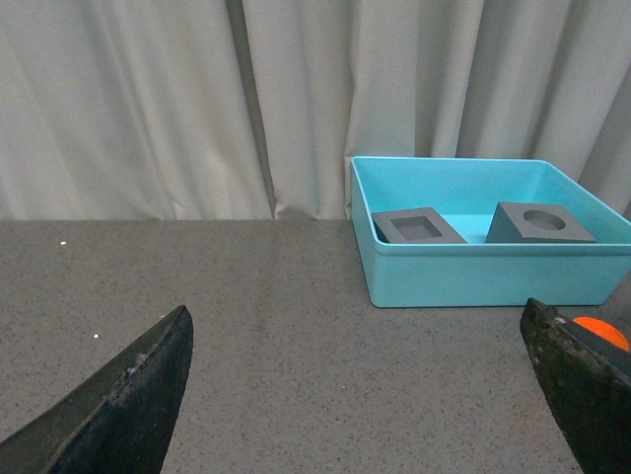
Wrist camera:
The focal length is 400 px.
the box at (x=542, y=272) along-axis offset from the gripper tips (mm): 294
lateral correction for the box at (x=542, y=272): right
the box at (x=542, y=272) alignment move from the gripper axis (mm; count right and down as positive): (253, 187)
